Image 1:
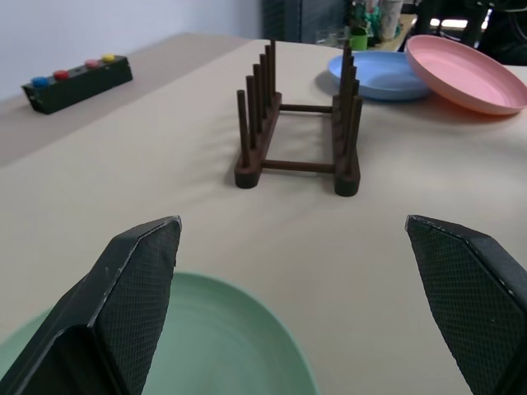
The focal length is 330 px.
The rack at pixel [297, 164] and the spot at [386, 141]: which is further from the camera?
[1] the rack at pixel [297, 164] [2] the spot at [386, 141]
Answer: 2
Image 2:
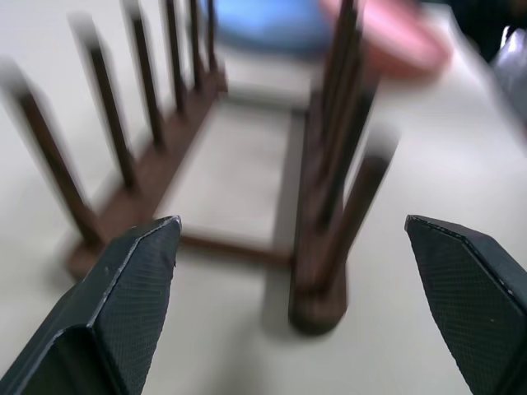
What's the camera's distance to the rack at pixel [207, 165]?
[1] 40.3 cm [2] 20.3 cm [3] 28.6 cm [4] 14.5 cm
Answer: 2
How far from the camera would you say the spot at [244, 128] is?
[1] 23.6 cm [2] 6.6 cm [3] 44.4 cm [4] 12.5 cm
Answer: 1
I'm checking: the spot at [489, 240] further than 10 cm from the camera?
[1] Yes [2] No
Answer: 2
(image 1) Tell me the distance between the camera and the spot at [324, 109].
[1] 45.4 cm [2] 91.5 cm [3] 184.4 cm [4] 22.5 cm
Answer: 1
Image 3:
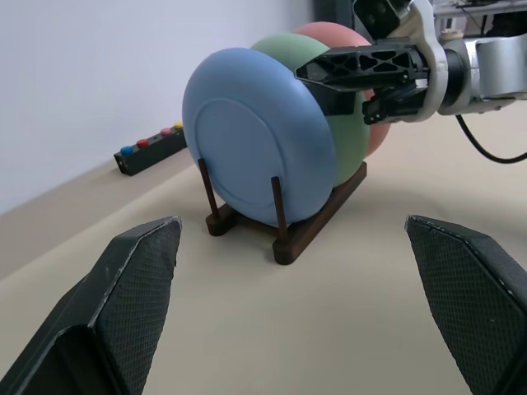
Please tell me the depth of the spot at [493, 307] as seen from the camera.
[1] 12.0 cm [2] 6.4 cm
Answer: 2
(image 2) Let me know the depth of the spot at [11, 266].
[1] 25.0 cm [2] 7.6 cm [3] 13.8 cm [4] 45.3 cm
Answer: 3
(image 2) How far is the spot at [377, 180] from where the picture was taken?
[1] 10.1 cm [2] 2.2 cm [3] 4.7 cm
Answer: 1
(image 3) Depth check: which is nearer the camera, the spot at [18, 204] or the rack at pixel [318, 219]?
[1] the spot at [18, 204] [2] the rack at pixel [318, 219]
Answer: 2
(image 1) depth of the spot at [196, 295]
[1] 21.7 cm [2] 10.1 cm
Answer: 1
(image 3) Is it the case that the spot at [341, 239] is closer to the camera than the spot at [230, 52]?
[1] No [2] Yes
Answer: 1
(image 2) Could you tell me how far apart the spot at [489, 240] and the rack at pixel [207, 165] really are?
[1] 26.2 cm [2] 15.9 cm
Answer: 2
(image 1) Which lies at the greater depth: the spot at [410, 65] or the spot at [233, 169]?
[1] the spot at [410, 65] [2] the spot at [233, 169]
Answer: 1
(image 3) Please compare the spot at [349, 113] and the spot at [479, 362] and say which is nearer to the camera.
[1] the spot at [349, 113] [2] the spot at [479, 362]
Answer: 2
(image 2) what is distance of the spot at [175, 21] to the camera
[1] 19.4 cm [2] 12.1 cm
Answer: 1
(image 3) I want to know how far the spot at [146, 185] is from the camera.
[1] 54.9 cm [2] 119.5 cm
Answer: 1
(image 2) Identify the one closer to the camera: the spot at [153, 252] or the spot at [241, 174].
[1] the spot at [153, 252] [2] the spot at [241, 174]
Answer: 1
